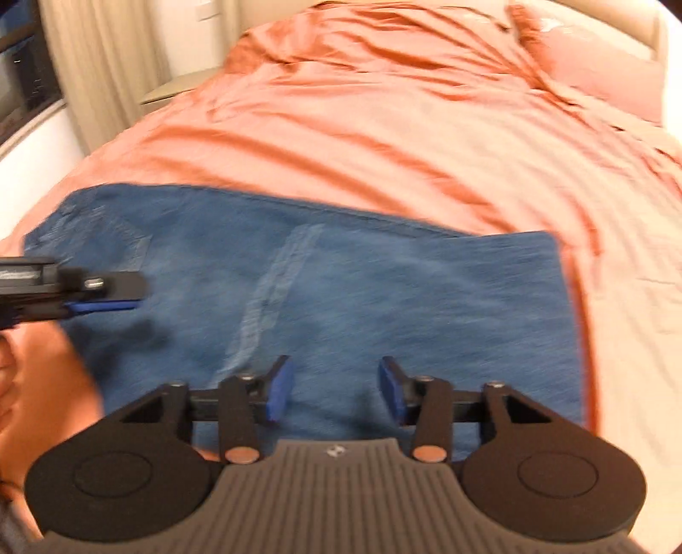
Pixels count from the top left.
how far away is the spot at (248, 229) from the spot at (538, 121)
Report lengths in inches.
22.8in
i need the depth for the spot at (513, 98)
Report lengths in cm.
52.3cm
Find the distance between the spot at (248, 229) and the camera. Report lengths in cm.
31.1cm
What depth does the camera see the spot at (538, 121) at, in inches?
18.8in
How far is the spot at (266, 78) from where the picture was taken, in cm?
66.7cm
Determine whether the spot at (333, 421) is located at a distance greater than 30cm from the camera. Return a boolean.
false
